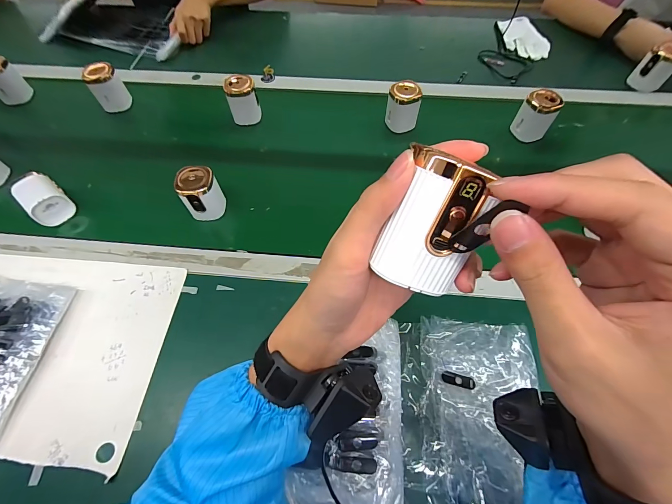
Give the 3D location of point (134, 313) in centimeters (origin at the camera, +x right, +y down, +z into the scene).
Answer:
(-28.1, 8.7, 44.8)

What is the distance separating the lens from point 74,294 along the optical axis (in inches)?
17.72

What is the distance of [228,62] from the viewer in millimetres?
823

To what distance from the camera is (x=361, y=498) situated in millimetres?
321

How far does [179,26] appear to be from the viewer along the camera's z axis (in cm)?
73.6

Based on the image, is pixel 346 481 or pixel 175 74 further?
pixel 175 74

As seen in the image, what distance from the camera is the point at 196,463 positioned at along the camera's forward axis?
0.758 ft

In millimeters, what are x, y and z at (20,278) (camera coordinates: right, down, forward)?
(-458, 38, 465)

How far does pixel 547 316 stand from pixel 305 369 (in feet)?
0.531

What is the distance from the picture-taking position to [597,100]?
76.8 cm

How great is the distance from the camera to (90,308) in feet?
1.490

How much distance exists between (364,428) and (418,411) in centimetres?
7.8

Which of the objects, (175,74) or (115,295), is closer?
(115,295)

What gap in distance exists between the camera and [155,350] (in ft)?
1.388

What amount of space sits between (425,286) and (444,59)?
0.808 metres

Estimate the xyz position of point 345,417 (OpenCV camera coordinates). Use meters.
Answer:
(0.011, 0.178, 0.342)

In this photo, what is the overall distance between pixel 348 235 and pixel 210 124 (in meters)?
0.794

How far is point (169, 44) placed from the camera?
2.398 feet

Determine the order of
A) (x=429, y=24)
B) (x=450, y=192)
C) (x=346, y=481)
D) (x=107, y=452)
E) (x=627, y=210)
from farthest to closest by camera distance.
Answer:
(x=429, y=24)
(x=107, y=452)
(x=346, y=481)
(x=450, y=192)
(x=627, y=210)

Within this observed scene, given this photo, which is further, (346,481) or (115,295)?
(115,295)

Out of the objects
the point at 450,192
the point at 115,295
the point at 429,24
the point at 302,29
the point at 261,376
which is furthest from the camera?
the point at 302,29

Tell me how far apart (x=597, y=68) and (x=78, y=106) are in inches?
49.31

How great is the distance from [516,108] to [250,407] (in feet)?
2.201
